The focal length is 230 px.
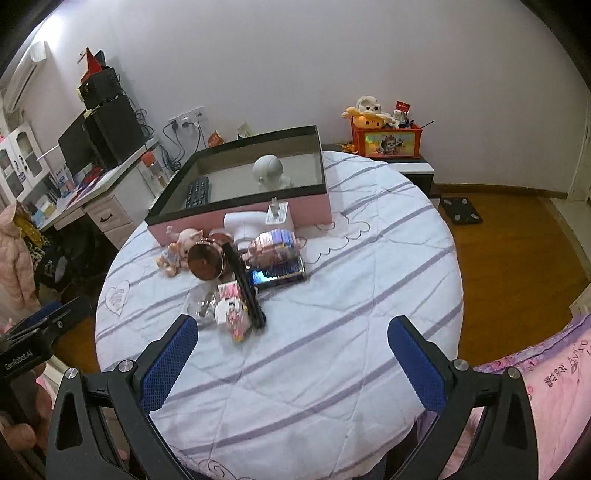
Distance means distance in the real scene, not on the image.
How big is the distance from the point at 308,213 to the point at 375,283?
12.2 cm

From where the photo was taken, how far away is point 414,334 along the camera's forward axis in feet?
0.28

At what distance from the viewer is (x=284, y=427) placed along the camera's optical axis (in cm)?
14.7

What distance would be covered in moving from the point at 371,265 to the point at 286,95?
1115 millimetres

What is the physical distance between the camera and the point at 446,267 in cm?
21.2

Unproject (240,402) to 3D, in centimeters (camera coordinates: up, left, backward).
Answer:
(-13.2, 4.5, -16.8)

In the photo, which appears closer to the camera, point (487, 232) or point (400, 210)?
point (400, 210)

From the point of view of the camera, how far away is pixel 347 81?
0.89 m

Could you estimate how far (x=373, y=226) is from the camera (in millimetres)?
275

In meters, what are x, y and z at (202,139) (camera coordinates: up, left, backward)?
(0.672, 0.524, -1.159)

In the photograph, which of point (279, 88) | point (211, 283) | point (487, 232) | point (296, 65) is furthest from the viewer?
point (487, 232)

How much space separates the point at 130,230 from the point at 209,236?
1048 mm

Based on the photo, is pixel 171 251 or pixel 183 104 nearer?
pixel 171 251

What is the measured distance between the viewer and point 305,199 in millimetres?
270

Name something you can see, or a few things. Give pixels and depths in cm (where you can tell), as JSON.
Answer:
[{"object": "black remote", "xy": [197, 192], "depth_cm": 39.2}, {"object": "white round figurine", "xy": [272, 172], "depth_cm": 30.5}, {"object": "red toy crate", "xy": [386, 140], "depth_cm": 90.2}, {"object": "plush pig doll", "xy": [182, 250]}, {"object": "white plug", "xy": [277, 214], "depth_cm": 25.7}, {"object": "clear bottle", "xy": [201, 305]}]

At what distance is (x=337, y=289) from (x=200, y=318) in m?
0.15

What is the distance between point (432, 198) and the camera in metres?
0.94

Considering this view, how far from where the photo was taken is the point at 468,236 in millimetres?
1046
